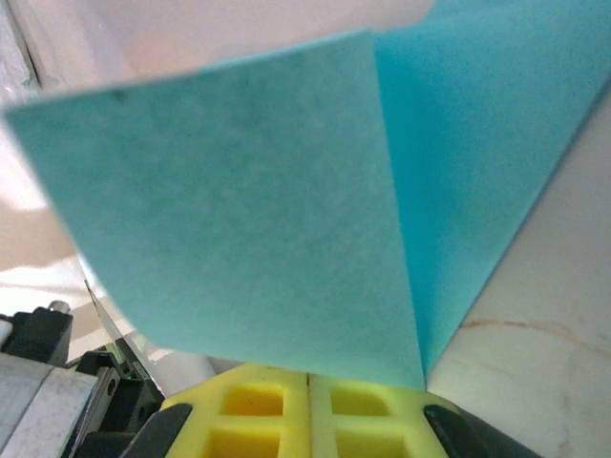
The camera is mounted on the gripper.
Question: Report the depth value at the spot at pixel 476,97.
1: 12 mm 2: 43 mm 3: 28 mm 4: 19 mm
Answer: 2

Question: Report the depth value at the spot at pixel 136,154.
1: 48 mm 2: 124 mm 3: 77 mm
Answer: 1

Question: Report the depth value at the spot at pixel 77,197.
1: 79 mm 2: 34 mm 3: 51 mm
Answer: 3

